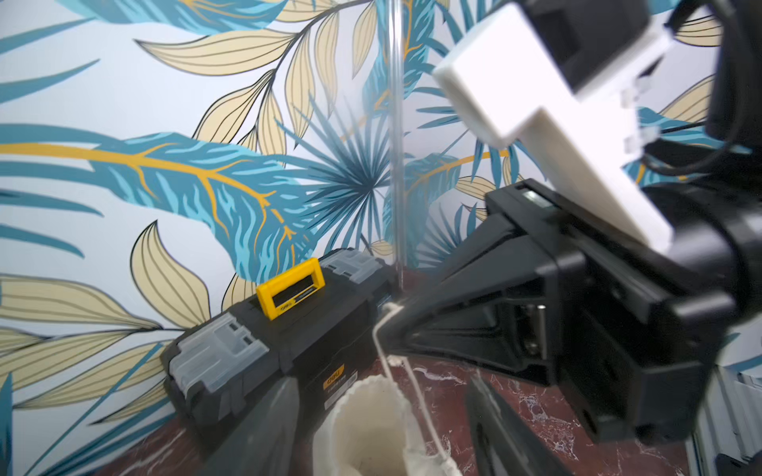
- State whether the toolbox located at 264,350 appears left or right of the gripper.
- left
- What forward advance puts the fingertips level with the toolbox located at 264,350?
- approximately 8.5in
